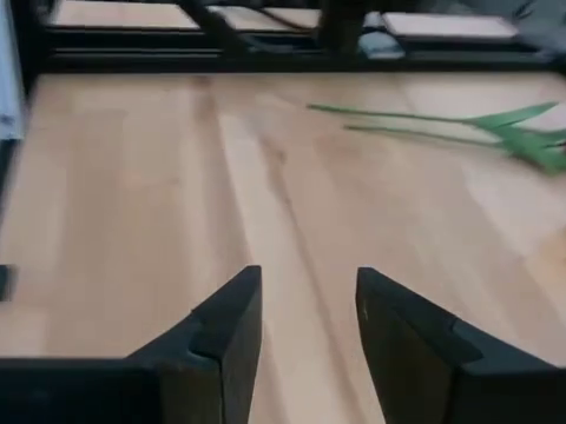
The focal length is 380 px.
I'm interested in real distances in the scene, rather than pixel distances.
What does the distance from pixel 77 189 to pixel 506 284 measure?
36.5 cm

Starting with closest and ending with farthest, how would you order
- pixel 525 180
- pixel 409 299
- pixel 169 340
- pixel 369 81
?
1. pixel 169 340
2. pixel 409 299
3. pixel 525 180
4. pixel 369 81

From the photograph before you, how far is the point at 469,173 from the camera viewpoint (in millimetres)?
400

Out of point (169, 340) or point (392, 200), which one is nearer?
point (169, 340)

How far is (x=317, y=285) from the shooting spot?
28.7cm

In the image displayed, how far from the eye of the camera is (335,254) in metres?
0.308

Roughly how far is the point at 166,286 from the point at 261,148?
170 mm

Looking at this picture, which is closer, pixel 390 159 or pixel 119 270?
pixel 119 270

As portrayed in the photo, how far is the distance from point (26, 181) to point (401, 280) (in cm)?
31.6

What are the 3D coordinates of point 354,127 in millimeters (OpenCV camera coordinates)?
(79, -93, 421)

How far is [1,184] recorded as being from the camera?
0.301 m

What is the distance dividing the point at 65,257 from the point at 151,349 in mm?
250

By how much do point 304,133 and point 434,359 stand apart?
0.356 m

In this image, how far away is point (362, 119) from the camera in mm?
433

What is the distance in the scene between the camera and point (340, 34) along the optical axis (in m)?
0.466

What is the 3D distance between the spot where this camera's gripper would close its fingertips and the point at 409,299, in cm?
3.3

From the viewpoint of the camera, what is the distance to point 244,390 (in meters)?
0.076

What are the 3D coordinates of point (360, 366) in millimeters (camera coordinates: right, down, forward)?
(51, 103, 252)

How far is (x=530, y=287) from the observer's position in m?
0.317

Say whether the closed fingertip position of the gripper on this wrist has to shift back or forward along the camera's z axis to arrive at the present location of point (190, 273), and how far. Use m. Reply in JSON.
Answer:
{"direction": "forward", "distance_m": 0.167}

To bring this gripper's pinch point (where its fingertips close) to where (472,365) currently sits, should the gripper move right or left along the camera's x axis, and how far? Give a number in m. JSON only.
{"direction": "right", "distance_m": 0.020}

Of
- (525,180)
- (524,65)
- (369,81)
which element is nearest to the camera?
(525,180)

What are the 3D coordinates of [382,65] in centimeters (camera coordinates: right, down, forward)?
(13.1, -19.3, 50.1)

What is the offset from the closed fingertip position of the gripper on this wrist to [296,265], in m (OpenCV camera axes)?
(0.002, 0.023, 0.186)

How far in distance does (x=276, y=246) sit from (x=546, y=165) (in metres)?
0.329

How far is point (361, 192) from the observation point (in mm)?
358

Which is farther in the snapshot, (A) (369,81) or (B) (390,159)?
(A) (369,81)
